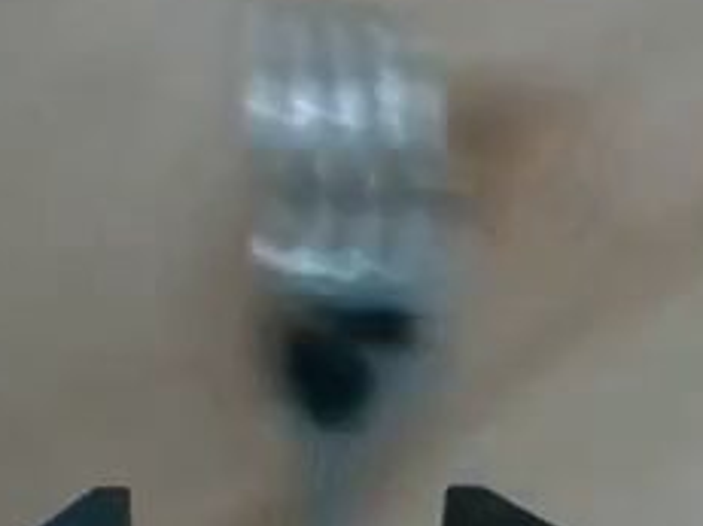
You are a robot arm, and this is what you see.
Input: please estimate depth for the spot at pixel (485, 387)
In centimeters, please. Tell me briefly.
Output: 14 centimeters, roughly.
Input: distance from the spot at pixel (652, 217) to the spot at pixel (363, 211)? In centimeters, please. Answer in a sentence.
Output: It's about 5 centimeters.
Input: What is the depth value of the spot at pixel (22, 156)? In centimeters, please. Answer in a sentence.
Output: Its depth is about 12 centimeters.
Input: The spot at pixel (652, 217) or the spot at pixel (284, 177), which one's closer? Answer in a sentence.
Output: The spot at pixel (284, 177) is nearer the lens.
Input: is the camera less than 10 centimeters away from the spot at pixel (391, 433)
Output: No
Input: How far into the scene is the spot at pixel (454, 457), counting from the camera? In centimeters, please. Tell me briefly.
Output: Depth: 14 centimeters.
Input: Give the depth of the spot at pixel (363, 211) relative to the camera. In centimeters, please. Tell me briefly.
Output: Roughly 13 centimeters.
